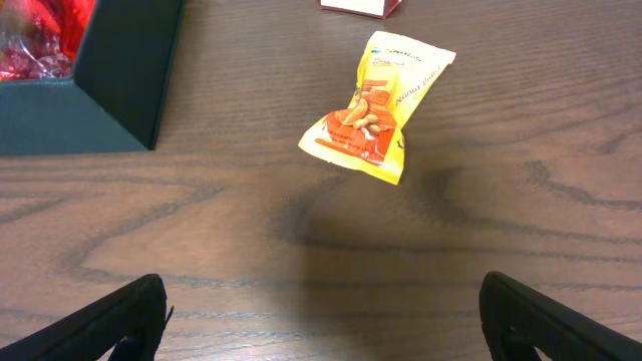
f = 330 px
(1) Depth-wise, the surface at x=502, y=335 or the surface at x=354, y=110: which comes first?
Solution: the surface at x=502, y=335
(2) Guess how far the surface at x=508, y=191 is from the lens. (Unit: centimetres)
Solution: 21.2 cm
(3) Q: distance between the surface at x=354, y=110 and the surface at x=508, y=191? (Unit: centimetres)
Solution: 11.4 cm
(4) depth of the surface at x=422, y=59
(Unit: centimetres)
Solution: 22.9 cm
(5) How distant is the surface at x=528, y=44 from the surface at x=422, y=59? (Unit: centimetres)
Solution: 10.2 cm
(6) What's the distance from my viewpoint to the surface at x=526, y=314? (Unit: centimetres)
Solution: 7.2 cm
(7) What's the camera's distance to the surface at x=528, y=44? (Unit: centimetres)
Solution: 25.8 cm
